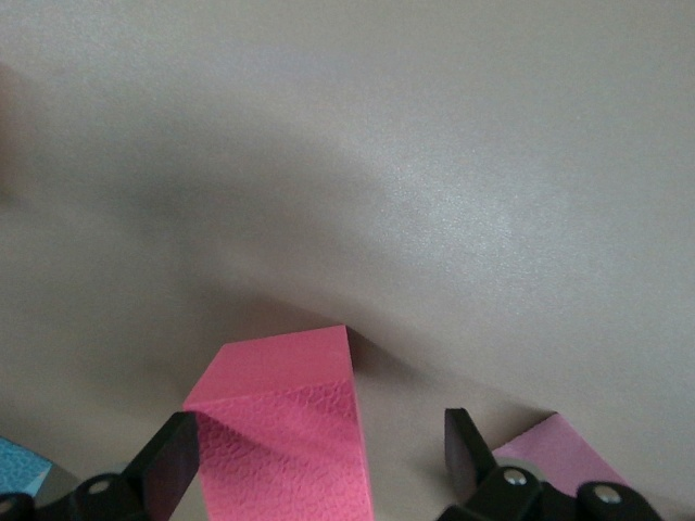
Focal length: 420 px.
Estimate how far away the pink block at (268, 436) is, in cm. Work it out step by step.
True size ≈ 5.6 cm
Opposite edges: (200, 448), (360, 422)
Apparent size = √((360 - 200)² + (448 - 422)²) = 162 px
Distance = focal length × true size / apparent size = 420 × 5.6 / 162 = 14.5 cm
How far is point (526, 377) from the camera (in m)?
0.20
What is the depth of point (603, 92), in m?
0.18
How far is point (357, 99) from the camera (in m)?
0.18
